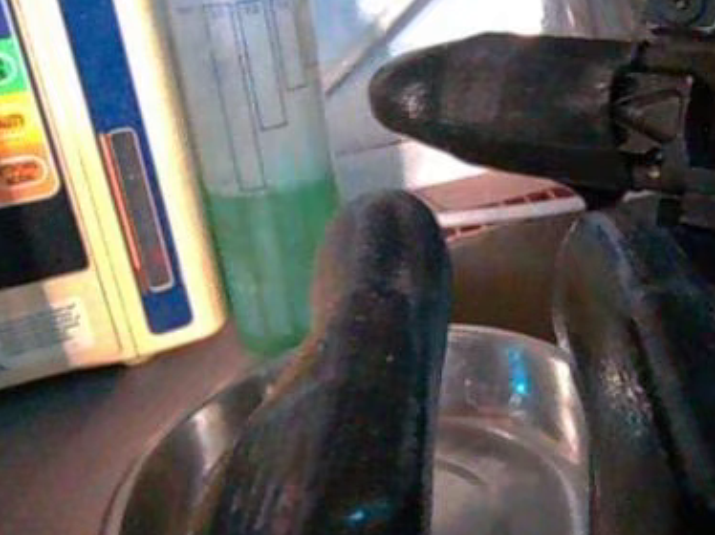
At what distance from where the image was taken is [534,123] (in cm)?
15.7

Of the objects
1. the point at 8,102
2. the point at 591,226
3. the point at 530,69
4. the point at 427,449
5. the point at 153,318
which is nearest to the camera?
the point at 427,449

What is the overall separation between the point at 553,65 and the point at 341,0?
37.9cm

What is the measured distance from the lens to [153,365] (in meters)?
0.367

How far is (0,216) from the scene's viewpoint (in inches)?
12.13

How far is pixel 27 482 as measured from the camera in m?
0.311

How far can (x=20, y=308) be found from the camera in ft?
1.058

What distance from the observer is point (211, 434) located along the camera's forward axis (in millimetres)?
272

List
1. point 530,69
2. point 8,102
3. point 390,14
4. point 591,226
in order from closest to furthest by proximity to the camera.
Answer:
point 591,226, point 530,69, point 8,102, point 390,14

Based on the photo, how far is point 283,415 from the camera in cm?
6.6

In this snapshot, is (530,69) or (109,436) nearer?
(530,69)

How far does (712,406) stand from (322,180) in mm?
293

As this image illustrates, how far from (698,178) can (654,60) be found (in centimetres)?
2.3

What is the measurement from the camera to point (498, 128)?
0.538 feet

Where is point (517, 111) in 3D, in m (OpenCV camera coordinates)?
(0.034, -0.033, 0.160)

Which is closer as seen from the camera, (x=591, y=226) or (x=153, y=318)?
(x=591, y=226)

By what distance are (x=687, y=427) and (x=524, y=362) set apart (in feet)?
0.740

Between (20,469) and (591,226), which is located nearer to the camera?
(591,226)

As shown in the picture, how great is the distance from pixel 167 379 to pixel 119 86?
0.425ft

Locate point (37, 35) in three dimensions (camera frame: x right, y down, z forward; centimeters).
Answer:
(-11.5, -8.5, 29.0)

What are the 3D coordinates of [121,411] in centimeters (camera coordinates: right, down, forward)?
(-9.7, 5.9, 34.1)

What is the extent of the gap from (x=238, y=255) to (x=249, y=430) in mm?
283

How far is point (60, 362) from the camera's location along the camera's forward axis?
1.101 feet
